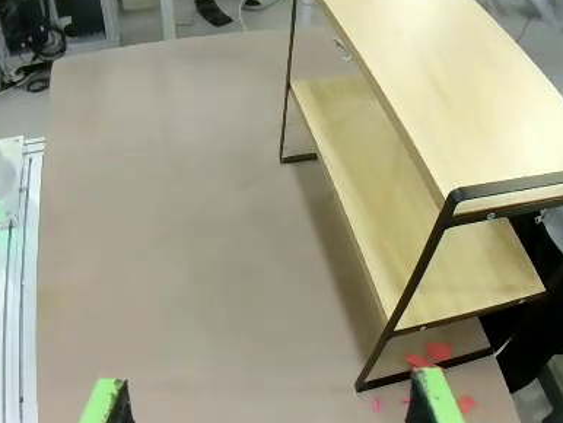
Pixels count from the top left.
Give the 3D distance separating the surface at 142,190 and the surface at 321,67. Use centimeters.
Answer: roughly 45.5 cm
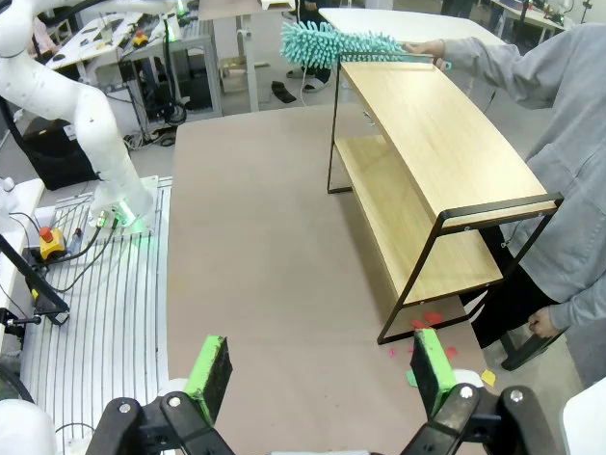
Give the 3D distance separating the surface at 402,147 and the surface at 360,288. Use centimeters.
Answer: roughly 34.5 cm
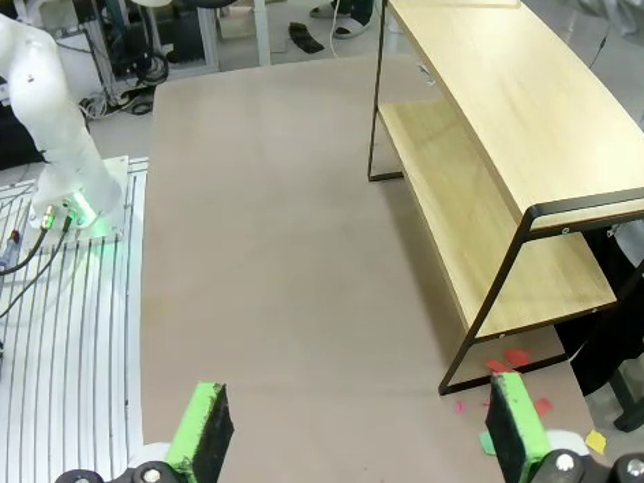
Give the 3D distance separating the surface at 167,411 and the surface at 292,351. Use centimeters.
Answer: roughly 19.0 cm
